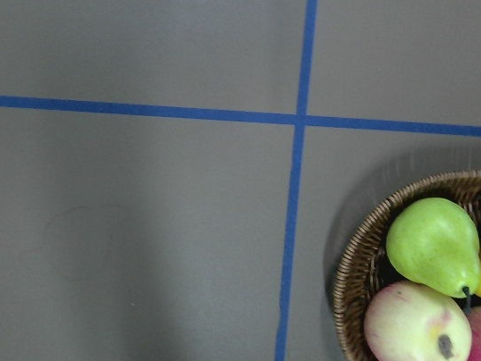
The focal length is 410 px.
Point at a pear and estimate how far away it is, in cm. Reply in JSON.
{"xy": [432, 246], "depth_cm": 33.1}
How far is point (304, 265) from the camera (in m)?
0.401
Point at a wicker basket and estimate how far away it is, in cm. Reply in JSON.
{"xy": [366, 271], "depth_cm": 39.5}
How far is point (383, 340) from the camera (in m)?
0.344
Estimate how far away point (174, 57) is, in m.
0.379
